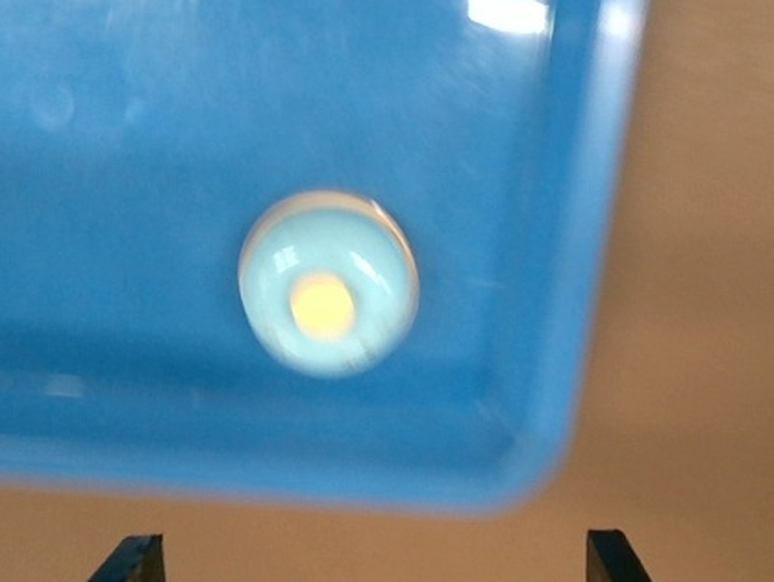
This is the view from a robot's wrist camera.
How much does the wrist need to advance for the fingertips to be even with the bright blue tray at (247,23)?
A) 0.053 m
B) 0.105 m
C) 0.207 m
B) 0.105 m
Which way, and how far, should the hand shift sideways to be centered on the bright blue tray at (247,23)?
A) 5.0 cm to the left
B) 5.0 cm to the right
A) 5.0 cm to the left
